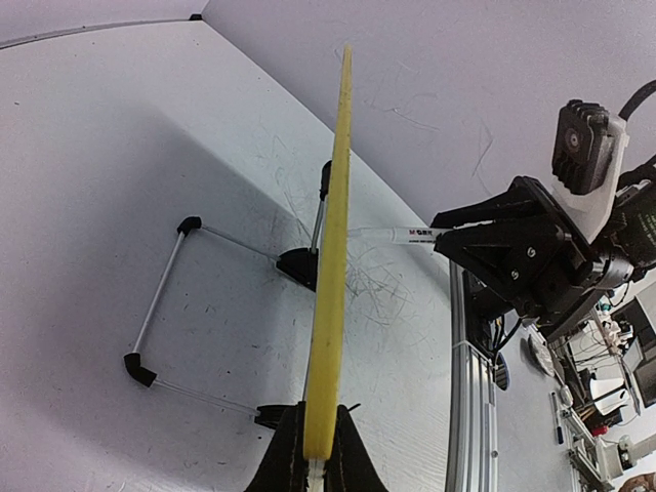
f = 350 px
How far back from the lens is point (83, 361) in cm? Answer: 18.0
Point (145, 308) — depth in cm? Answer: 23.3
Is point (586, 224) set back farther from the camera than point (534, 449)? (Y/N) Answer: N
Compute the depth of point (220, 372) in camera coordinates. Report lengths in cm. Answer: 24.4
